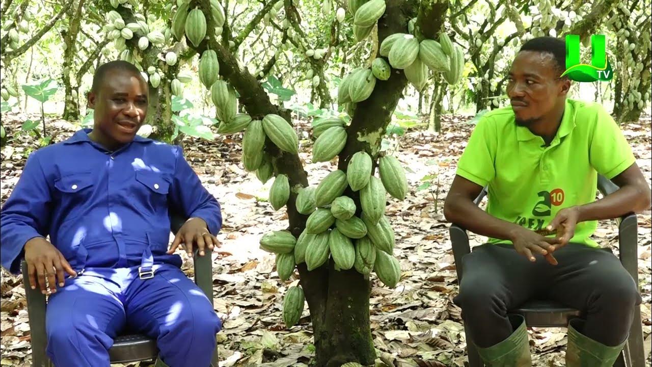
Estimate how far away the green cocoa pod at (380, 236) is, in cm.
196.4
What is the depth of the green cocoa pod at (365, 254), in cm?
199.9
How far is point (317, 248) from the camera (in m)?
2.002
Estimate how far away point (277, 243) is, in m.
2.086
